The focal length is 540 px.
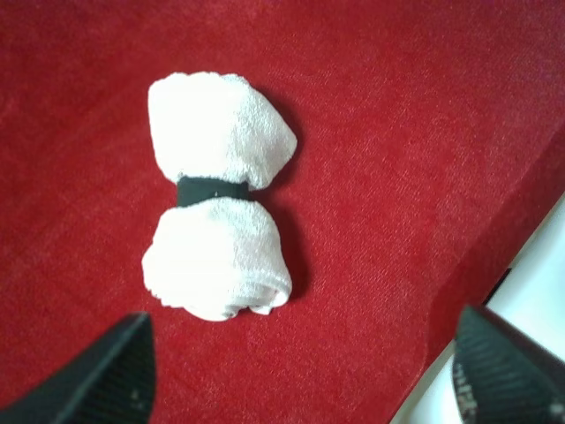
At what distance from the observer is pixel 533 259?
1.385 ft

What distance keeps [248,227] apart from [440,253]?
0.162 metres

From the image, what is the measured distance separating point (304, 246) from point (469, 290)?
13.5 centimetres

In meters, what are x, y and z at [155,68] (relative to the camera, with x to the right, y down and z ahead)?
(-0.112, -0.125, 0.481)

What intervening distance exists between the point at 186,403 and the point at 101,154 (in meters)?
0.220

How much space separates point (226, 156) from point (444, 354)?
226 millimetres

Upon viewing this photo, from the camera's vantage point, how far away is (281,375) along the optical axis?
1.386ft

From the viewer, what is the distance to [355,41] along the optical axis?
1.554 ft

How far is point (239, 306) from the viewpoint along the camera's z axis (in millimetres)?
395

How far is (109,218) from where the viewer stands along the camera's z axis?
17.89 inches

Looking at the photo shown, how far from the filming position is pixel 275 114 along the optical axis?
425 millimetres

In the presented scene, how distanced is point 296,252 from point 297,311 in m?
0.048

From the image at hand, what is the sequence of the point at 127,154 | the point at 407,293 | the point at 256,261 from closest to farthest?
the point at 256,261, the point at 407,293, the point at 127,154

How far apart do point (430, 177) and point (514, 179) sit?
0.218ft

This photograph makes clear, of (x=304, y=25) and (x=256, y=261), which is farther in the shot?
(x=304, y=25)

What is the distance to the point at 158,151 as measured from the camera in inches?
15.86

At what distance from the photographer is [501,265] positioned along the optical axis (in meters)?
0.428

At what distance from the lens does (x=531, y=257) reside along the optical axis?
42.3 cm

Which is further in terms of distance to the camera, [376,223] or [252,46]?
[252,46]

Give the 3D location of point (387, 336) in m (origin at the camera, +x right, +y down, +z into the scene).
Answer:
(0.083, 0.099, 0.424)

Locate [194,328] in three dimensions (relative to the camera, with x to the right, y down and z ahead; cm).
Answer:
(-7.0, 9.5, 43.3)

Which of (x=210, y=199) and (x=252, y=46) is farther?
(x=252, y=46)

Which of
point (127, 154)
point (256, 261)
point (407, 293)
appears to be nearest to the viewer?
point (256, 261)
